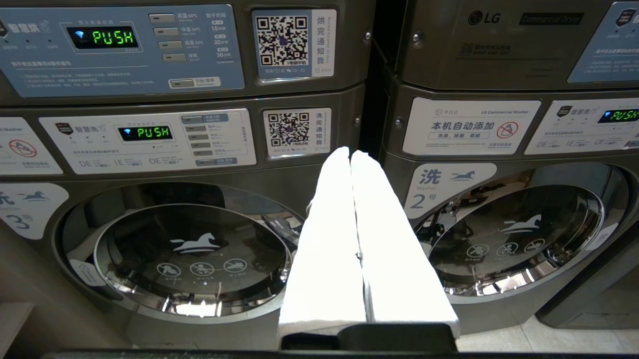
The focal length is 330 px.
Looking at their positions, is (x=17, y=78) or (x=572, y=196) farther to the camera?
(x=572, y=196)

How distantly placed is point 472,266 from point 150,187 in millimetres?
780

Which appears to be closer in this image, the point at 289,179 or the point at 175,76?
the point at 175,76

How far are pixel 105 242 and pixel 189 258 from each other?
0.169m

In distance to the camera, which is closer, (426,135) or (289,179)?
(426,135)

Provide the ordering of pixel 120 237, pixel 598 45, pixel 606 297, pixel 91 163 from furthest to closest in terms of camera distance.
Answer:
pixel 606 297 > pixel 120 237 > pixel 91 163 > pixel 598 45

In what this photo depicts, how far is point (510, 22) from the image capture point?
403 mm

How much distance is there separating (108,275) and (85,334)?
40.0 cm

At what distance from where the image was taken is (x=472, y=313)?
1.051m

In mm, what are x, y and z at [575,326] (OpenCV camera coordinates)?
(928, 521, 1186)

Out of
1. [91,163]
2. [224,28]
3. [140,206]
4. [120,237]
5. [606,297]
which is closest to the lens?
[224,28]

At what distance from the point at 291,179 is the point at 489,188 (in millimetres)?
386

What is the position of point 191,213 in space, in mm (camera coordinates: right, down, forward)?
(-247, 57, 631)

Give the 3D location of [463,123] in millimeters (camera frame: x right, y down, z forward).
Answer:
(224, -94, 514)

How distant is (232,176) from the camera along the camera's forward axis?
547 mm

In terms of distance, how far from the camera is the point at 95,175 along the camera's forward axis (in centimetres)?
52.1

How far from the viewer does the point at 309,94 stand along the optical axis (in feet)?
1.525

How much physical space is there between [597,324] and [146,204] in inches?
59.26

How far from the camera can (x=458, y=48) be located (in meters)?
0.427

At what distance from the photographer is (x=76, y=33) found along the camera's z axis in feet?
1.211

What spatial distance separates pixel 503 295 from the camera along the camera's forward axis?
0.964m

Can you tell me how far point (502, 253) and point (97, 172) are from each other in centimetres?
88.8

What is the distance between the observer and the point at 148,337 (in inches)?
39.79
